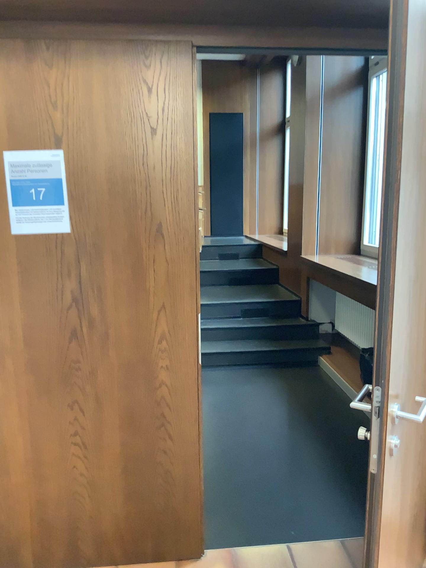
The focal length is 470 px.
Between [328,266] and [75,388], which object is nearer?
[75,388]

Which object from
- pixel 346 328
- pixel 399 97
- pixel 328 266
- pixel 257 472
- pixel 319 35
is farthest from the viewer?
pixel 346 328

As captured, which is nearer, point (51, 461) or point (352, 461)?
point (51, 461)

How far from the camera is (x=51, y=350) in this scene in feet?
6.06

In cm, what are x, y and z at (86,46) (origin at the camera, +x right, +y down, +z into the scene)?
(-45, -83, 170)

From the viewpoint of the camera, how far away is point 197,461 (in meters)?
2.00

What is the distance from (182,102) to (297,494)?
6.61 ft

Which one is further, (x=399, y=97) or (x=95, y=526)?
(x=95, y=526)

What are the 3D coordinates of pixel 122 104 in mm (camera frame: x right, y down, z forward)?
(-330, -635, 1731)

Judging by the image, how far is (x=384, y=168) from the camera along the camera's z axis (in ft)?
3.55

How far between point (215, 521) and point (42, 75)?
2.08m

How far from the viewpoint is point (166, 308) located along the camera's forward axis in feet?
6.13

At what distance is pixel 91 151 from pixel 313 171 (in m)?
3.61

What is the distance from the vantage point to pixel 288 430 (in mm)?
3197

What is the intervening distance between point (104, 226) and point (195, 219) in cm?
35

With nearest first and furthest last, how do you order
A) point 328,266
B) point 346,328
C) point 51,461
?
point 51,461, point 328,266, point 346,328

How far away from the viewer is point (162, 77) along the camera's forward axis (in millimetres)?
1729

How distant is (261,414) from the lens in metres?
3.44

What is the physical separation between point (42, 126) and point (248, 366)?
10.2 ft

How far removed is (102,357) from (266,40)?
1365 mm

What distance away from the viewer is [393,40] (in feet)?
3.35

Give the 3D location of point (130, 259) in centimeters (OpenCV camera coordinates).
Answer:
(-31, -7, 183)

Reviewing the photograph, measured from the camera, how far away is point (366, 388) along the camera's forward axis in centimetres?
126
